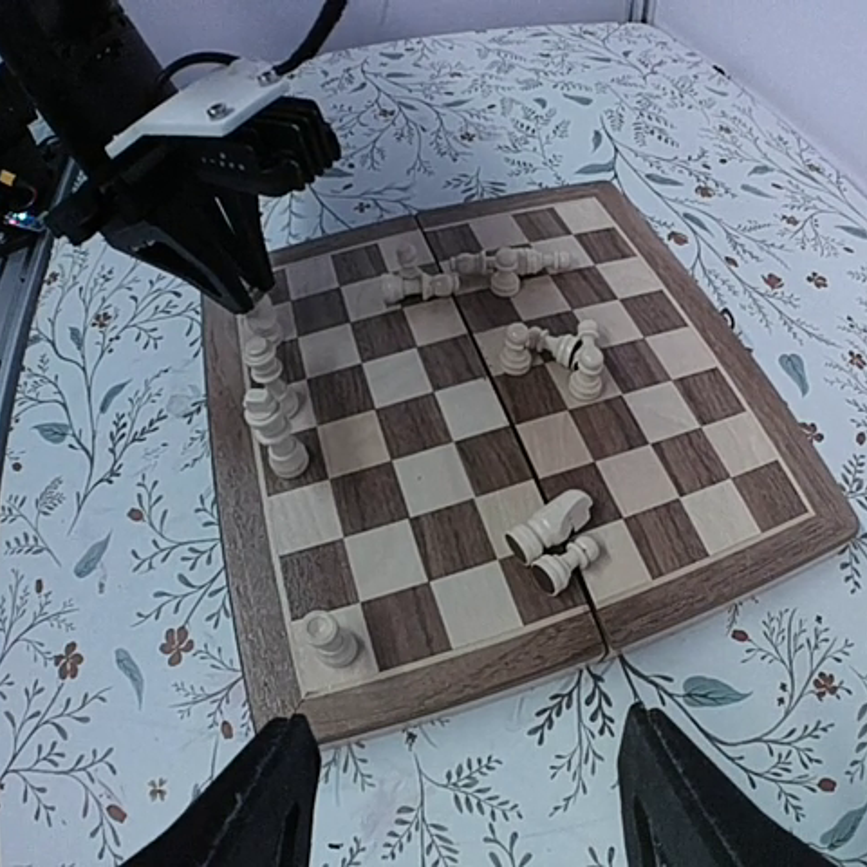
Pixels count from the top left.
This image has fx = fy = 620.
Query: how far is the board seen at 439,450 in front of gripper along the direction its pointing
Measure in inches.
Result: Approximately 7.4 in
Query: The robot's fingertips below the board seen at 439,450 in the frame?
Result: Yes
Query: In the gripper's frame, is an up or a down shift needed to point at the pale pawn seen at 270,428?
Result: Down
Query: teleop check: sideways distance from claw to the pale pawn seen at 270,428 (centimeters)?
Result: 8.7 cm to the left
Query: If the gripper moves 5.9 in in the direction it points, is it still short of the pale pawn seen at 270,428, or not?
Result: Yes
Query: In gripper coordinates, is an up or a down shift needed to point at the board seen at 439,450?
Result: Down
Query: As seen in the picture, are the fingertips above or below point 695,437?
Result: Below
